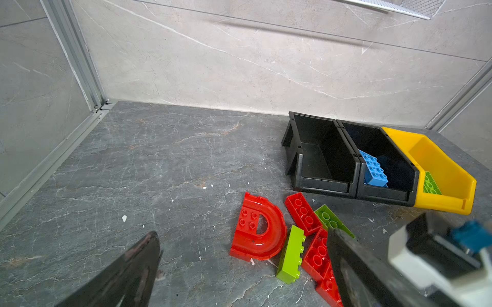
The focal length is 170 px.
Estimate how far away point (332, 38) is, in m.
0.474
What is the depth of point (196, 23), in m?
0.428
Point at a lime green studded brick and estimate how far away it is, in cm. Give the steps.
Location: (291, 260)
Opposite edges: (281, 252), (299, 256)
Apparent span = sqrt((299 - 281)**2 + (256 - 252)**2) = 18 px
True span ~ 2.5 cm
Distance from the camera = focal length * true span / apparent span = 170 * 2.5 / 18 = 23.6 cm
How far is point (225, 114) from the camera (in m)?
0.516
